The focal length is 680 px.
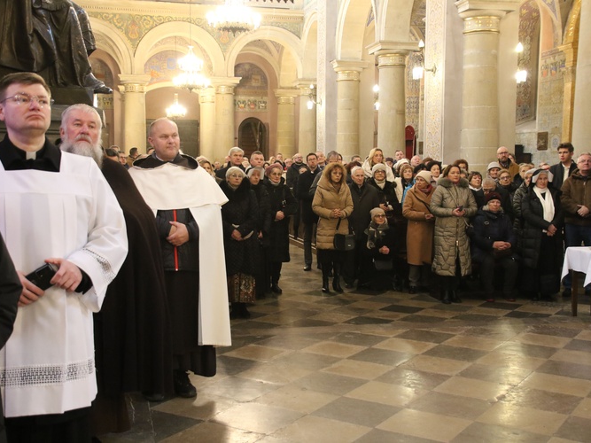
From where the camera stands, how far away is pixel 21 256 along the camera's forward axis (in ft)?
8.70

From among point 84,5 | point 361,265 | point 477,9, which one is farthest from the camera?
point 84,5

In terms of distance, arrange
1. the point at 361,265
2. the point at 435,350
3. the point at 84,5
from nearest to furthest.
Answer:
the point at 435,350
the point at 361,265
the point at 84,5

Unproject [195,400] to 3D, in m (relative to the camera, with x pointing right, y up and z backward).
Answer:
(-0.65, -1.15, -4.41)

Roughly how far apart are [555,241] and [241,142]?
2177cm

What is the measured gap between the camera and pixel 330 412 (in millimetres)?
4162

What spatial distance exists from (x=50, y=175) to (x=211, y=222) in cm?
182

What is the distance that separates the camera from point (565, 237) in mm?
8227

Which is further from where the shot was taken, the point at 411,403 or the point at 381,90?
the point at 381,90

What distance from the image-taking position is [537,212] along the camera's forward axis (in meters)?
7.73

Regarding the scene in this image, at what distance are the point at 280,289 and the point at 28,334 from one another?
19.4 ft

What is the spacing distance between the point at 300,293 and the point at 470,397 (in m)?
4.00

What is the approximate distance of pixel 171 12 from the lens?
71.2ft

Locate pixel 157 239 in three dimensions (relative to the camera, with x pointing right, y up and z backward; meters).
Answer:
(-0.79, -0.10, -3.88)

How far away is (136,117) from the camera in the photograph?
2224 centimetres

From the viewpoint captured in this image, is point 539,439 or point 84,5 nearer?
point 539,439

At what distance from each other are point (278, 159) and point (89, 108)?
48.4 ft

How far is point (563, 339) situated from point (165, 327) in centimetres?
372

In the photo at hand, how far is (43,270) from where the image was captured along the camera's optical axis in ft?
8.49

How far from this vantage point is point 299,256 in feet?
38.2

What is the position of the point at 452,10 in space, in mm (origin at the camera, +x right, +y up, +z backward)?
(2537, 3418, -11058)

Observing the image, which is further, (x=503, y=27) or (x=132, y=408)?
(x=503, y=27)

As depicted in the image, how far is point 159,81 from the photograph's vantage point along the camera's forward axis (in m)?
26.5
